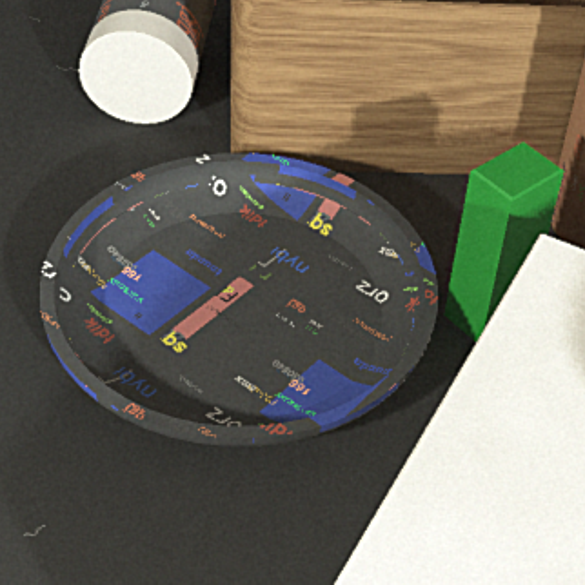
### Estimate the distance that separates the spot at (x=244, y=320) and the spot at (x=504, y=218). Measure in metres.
0.101 m

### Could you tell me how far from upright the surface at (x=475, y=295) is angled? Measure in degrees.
0 degrees

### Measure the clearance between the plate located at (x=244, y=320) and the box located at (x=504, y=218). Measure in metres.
0.005 m

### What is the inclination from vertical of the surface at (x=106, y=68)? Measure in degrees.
0 degrees

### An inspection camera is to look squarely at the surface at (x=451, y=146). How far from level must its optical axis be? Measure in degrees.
0 degrees

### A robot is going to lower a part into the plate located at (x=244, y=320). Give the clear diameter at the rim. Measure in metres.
0.128 m

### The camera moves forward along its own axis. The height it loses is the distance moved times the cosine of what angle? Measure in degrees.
44 degrees

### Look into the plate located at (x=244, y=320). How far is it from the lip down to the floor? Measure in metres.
0.014 m

